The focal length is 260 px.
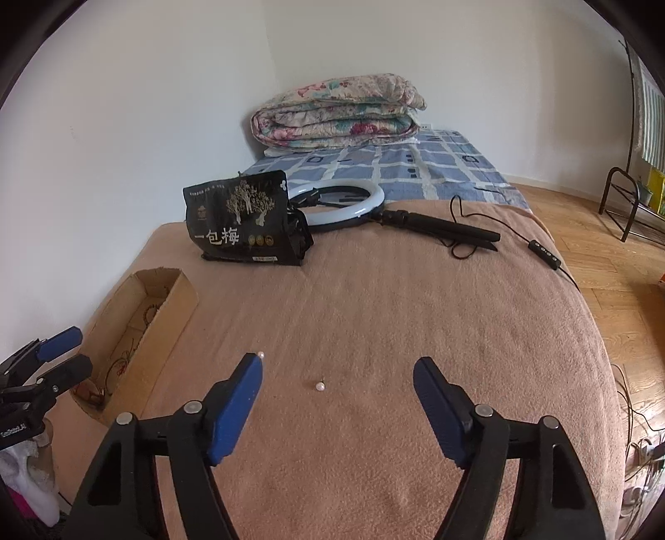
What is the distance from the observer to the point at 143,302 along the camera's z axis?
400 millimetres

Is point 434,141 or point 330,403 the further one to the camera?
point 434,141

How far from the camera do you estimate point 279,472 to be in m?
0.19

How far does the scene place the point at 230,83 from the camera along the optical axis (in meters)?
0.79

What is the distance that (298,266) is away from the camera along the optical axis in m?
0.40

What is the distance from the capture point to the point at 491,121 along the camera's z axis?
1051mm

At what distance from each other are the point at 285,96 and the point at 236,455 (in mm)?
1183

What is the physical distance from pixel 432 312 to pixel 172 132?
896mm

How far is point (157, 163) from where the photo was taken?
1.888 feet

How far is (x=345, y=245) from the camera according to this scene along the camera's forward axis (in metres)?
0.43

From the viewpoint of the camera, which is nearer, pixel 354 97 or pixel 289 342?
pixel 289 342

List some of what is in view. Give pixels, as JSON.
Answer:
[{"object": "ring light", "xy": [337, 206]}, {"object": "box", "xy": [166, 299]}]

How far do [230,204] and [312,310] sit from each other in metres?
0.23

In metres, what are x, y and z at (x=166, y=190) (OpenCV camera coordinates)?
(-0.531, -0.310, 0.637)

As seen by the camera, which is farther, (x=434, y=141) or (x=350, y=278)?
(x=434, y=141)

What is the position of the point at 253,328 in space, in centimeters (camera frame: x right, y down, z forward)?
(-10.7, 5.3, 32.3)

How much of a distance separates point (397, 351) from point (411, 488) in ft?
0.48

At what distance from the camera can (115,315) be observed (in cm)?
33.8
